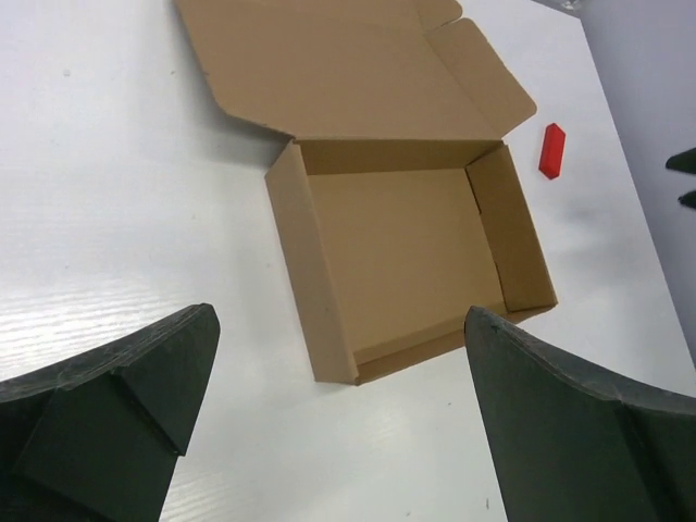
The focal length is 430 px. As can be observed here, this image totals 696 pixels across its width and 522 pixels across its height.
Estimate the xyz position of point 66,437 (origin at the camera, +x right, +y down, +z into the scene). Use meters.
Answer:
(-0.050, 0.030, 0.074)

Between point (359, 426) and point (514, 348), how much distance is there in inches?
11.08

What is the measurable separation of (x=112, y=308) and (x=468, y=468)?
34.2 centimetres

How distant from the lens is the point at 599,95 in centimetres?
74.2

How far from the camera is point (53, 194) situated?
0.283m

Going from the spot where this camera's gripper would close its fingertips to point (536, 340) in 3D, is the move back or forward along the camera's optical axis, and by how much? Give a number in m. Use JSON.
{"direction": "back", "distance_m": 0.042}

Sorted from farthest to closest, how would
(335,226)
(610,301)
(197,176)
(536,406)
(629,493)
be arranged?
(610,301) → (335,226) → (197,176) → (536,406) → (629,493)

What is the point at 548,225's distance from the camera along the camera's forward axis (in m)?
0.566

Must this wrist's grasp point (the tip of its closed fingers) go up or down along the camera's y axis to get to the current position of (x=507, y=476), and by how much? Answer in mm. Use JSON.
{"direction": "down", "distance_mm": 38}

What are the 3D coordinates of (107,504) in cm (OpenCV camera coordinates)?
(-5.1, 4.9, 8.7)

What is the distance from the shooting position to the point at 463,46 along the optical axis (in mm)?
500

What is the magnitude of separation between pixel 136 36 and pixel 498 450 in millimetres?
387

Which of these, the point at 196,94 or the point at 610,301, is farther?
the point at 610,301

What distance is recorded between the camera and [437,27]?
0.515 meters

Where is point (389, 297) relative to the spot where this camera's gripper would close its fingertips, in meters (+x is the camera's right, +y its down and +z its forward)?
(0.040, 0.014, 0.254)

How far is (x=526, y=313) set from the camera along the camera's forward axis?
17.33 inches

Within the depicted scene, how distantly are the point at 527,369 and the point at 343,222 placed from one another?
31.1cm

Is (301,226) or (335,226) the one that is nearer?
(301,226)

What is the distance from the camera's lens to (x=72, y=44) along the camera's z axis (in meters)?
0.311

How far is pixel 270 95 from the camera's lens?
1.076ft

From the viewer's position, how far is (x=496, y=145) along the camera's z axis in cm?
46.0

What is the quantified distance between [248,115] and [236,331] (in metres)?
0.158

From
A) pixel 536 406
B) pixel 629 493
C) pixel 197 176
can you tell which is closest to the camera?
pixel 629 493

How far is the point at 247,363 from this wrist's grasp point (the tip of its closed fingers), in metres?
0.197

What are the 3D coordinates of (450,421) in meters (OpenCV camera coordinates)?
(0.095, 0.150, 0.409)

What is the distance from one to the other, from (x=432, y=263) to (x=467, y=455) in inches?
7.48
